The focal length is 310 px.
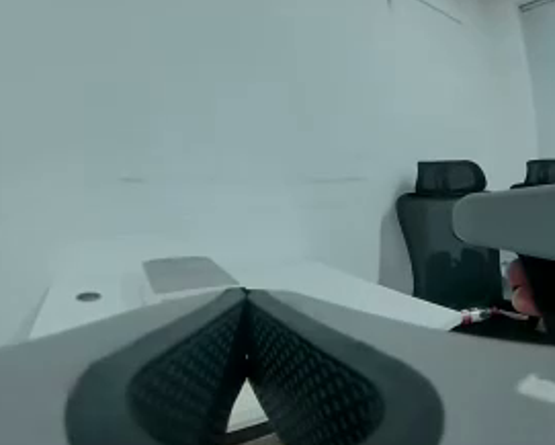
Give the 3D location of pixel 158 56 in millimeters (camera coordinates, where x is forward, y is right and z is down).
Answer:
(857, -389, -530)

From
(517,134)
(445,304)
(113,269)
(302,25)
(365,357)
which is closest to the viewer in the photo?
(365,357)

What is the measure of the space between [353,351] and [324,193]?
1.216 m

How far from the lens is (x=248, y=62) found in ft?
3.369

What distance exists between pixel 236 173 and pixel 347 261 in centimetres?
65.4

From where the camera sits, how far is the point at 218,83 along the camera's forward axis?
0.976m

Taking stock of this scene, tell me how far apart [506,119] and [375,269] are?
1.992 meters

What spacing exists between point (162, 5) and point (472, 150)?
2119 mm

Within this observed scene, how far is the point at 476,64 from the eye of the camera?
6.641 feet

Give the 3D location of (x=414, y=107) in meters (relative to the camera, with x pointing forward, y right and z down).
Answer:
(1.571, 0.778, -0.605)

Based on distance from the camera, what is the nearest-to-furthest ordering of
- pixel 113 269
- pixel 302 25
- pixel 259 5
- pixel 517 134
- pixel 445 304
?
pixel 113 269
pixel 259 5
pixel 302 25
pixel 445 304
pixel 517 134

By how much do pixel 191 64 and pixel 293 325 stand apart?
1.037 m

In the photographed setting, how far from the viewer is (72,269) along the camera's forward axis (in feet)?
2.686

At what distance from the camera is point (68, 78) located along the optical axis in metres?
0.726

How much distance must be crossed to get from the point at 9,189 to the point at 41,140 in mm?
172

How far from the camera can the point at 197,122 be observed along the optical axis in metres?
0.960

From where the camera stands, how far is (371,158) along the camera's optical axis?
1.409 m

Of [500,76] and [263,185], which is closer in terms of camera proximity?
[263,185]

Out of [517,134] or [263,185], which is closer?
[263,185]

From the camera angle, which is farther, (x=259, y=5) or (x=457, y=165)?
(x=457, y=165)

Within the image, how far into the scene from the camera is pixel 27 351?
0.065 m

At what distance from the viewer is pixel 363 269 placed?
57.13 inches

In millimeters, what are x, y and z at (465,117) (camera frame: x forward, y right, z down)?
(1910, 1333, -664)
